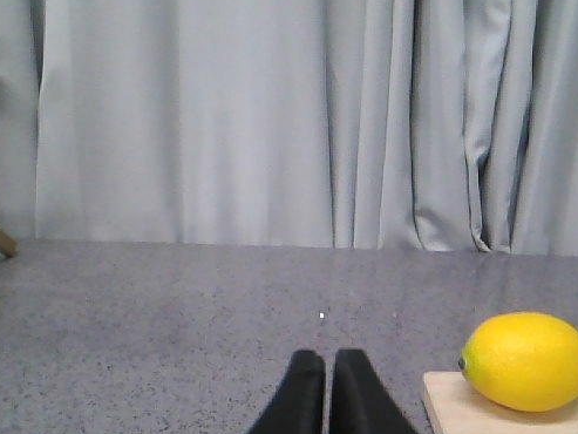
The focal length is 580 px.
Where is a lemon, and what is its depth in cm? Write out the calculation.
Pixel: (529, 360)
Opposite edges: (511, 407), (543, 313)
Span in pixels = √((543 − 511)² + (407 − 313)²) = 99 px
True span ≈ 6.6 cm
Depth = focal length × true span ÷ span in pixels = 580 × 6.6 ÷ 99 = 38.7 cm
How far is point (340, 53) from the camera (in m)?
0.701
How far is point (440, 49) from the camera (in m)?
0.664
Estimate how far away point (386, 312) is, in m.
0.573
